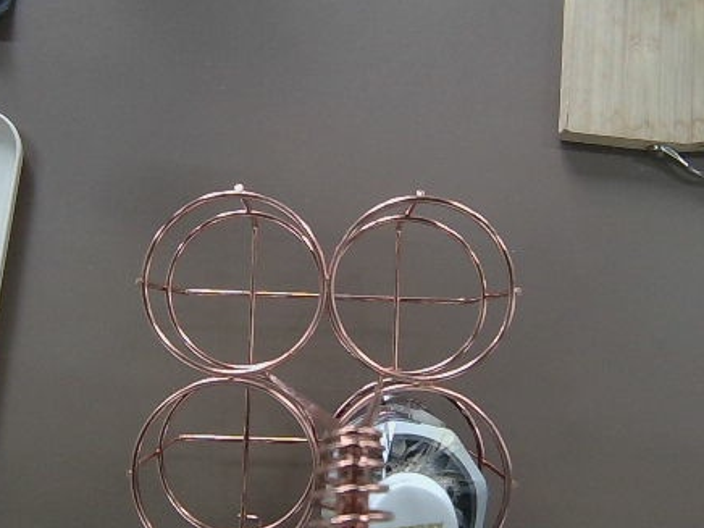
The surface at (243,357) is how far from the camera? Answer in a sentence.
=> The distance between the lens and the surface at (243,357) is 19.4 in.
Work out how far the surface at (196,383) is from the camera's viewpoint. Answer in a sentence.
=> In this image, the depth of the surface at (196,383) is roughly 18.9 in.
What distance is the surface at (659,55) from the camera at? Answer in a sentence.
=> In this image, the depth of the surface at (659,55) is roughly 21.3 in.
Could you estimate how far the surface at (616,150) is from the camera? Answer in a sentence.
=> From where the picture was taken, the surface at (616,150) is about 21.2 in away.
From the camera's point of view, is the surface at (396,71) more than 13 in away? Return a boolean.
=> true
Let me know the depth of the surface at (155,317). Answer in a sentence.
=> The range from the camera to the surface at (155,317) is 19.6 in.
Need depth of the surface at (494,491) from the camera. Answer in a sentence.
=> The range from the camera to the surface at (494,491) is 19.0 in.
